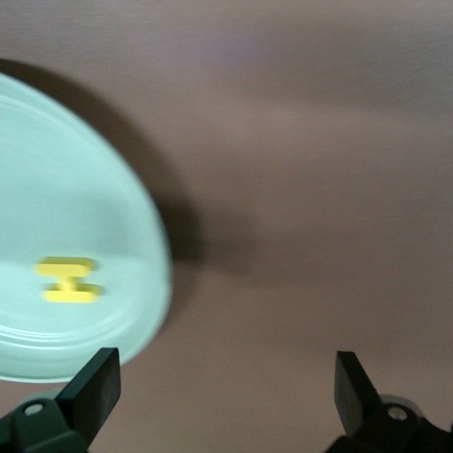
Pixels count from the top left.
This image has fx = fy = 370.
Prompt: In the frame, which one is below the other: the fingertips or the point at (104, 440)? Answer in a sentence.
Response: The point at (104, 440) appears below the fingertips in the frame.

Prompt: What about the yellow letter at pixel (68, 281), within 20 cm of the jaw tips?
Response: yes

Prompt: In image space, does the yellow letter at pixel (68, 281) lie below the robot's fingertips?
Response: No.

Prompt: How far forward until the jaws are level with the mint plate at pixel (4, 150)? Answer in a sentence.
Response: In the gripper's forward direction, the gap from the tips to the mint plate at pixel (4, 150) measures 3.0 cm.

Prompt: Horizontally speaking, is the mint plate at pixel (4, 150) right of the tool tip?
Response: no

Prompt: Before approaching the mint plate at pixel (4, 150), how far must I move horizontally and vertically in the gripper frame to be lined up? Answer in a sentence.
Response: The alignment correction needed for the mint plate at pixel (4, 150) in the end effector's frame is 11.6 cm left and 10.1 cm up.

